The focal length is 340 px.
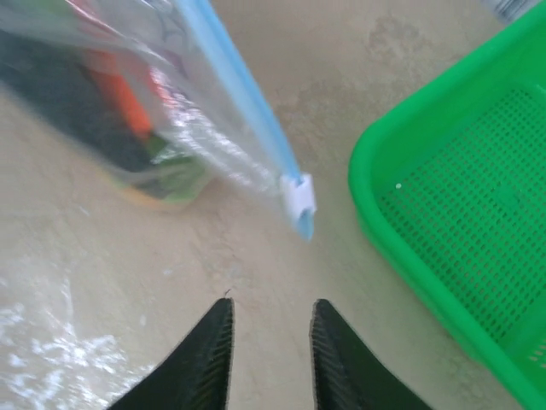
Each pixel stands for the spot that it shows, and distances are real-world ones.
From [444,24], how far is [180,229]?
0.424 metres

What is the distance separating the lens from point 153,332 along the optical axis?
0.284m

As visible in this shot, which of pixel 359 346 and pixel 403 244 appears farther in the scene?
pixel 403 244

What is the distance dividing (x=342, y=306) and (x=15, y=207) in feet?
1.027

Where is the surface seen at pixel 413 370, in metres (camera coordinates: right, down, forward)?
(0.126, 0.148, 0.295)

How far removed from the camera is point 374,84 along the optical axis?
1.285 feet

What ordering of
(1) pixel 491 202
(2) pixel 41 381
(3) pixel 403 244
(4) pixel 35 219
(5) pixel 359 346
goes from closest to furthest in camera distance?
(5) pixel 359 346 → (3) pixel 403 244 → (2) pixel 41 381 → (4) pixel 35 219 → (1) pixel 491 202

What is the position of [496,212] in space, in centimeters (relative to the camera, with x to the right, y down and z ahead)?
(23.7, 1.0, 34.9)

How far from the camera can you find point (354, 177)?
9.60 inches

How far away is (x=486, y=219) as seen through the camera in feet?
1.133

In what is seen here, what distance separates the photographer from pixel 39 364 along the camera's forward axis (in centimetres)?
26.8

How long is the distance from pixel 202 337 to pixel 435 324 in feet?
0.981

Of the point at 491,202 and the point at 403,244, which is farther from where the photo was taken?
the point at 491,202

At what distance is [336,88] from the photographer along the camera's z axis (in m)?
0.384

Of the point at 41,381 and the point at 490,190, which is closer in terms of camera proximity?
the point at 41,381

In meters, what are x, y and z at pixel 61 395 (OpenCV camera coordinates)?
(-0.165, 0.151, 0.263)

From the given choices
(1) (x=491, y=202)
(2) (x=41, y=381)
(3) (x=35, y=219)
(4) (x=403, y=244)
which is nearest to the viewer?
(4) (x=403, y=244)

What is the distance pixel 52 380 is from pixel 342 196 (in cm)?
29.8

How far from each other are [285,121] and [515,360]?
312 millimetres

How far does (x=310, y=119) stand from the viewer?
0.368m

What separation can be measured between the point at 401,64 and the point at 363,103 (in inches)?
3.20

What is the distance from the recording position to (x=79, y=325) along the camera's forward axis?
0.918ft

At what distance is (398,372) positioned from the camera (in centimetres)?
29.3
